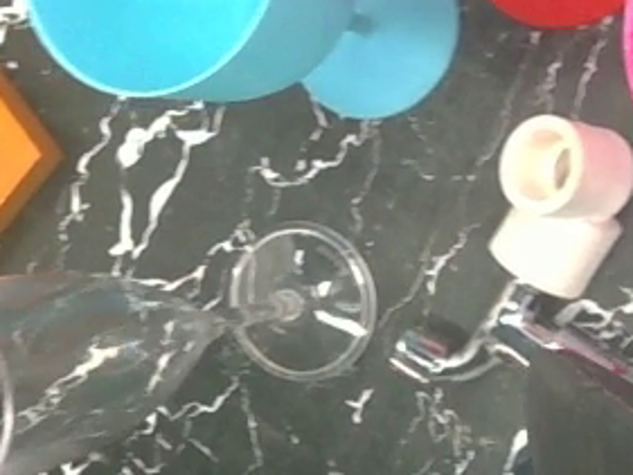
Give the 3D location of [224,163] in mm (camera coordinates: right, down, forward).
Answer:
(-42, -33, 439)

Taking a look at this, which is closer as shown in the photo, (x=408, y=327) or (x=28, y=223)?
(x=408, y=327)

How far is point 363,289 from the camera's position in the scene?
1.352ft

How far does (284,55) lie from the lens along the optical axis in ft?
0.872

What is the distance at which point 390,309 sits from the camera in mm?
409

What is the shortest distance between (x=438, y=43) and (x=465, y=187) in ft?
0.191

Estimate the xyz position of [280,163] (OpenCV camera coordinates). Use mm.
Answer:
(-16, -32, 427)

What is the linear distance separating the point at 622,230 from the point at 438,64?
96mm

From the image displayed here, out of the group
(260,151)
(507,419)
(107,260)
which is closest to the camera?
(507,419)

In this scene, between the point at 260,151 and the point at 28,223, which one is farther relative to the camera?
the point at 28,223

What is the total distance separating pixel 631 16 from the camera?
0.205 m

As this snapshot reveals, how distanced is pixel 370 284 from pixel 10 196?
0.184 metres

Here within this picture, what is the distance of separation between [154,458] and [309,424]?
8.6 cm

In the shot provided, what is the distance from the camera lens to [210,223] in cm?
44.3

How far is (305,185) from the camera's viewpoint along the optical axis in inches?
16.61

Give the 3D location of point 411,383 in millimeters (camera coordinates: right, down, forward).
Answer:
(38, 61, 407)

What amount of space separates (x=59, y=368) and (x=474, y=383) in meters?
0.198

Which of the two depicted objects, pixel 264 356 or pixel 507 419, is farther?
pixel 264 356

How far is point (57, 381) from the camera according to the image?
0.244 meters

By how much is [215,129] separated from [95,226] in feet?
0.267

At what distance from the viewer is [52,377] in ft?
0.796

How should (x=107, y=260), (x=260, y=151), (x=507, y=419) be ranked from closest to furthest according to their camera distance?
(x=507, y=419) → (x=260, y=151) → (x=107, y=260)

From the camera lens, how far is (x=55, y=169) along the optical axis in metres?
0.480
